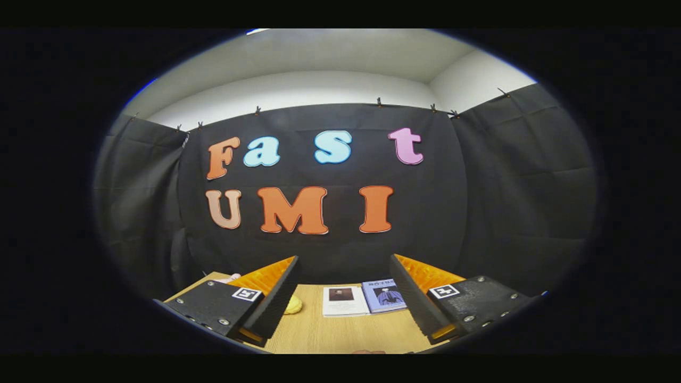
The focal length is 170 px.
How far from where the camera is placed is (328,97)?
1.532 m

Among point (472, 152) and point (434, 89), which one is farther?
point (434, 89)

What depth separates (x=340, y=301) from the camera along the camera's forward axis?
660 mm

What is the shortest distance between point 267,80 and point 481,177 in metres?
2.348

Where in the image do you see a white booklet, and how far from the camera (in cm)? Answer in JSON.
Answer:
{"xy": [345, 301], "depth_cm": 65.9}

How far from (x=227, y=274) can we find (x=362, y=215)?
39.18 inches

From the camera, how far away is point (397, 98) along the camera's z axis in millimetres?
1619

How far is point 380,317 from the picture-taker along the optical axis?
1.705 feet

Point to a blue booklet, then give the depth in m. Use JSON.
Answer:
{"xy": [384, 296], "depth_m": 0.610}

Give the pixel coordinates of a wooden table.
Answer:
[340, 332]

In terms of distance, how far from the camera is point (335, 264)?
2.893 feet

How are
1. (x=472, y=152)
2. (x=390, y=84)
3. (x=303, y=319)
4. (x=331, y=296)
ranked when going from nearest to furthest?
(x=303, y=319) → (x=331, y=296) → (x=472, y=152) → (x=390, y=84)

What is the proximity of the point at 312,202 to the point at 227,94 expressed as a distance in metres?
1.942

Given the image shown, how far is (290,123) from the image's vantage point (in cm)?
89.7

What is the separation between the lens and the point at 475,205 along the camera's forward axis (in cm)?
85.7

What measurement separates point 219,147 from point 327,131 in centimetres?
72.1

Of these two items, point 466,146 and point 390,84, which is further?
point 390,84

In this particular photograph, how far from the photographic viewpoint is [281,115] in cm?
89.6

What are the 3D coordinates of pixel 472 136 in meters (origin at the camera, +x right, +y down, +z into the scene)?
(0.807, -0.448, 0.822)

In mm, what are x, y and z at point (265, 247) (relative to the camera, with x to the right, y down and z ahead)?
(-451, 316, 870)
